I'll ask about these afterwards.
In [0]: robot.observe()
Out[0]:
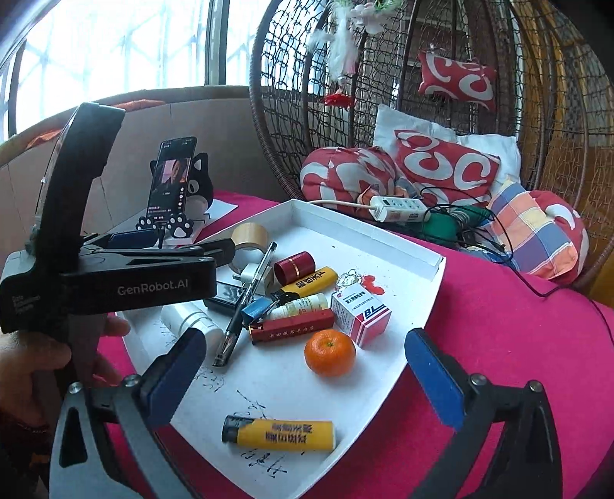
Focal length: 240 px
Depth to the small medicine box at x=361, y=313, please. It's 19.4 cm away.
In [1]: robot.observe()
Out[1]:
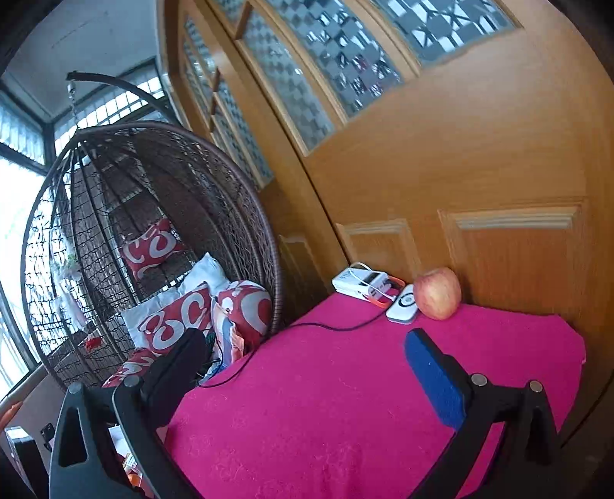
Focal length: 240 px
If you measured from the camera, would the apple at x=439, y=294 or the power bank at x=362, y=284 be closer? The apple is the nearer one.
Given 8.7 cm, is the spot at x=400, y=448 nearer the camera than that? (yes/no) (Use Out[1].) no
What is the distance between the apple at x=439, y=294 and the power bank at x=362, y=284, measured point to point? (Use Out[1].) About 21.6 cm.
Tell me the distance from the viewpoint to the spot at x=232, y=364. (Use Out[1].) The spot at x=232, y=364 sits about 51.9 cm away.
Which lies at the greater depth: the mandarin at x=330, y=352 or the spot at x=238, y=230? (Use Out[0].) the spot at x=238, y=230
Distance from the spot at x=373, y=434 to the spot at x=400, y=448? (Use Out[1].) Around 4.5 cm, point to point.
